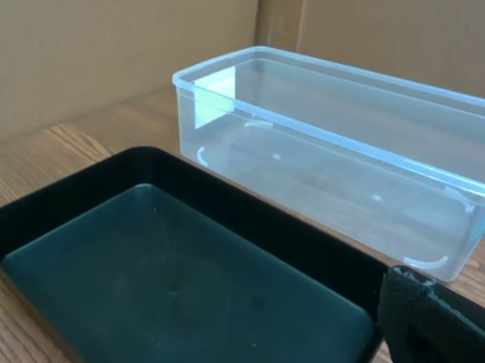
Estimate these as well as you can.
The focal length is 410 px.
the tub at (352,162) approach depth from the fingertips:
21.7 centimeters
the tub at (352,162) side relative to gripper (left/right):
right
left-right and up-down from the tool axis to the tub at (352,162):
13.2 centimeters right; 9.0 centimeters down
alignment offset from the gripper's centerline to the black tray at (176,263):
1.0 centimeters left; 16.8 centimeters down
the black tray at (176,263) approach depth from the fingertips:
18.6 centimeters
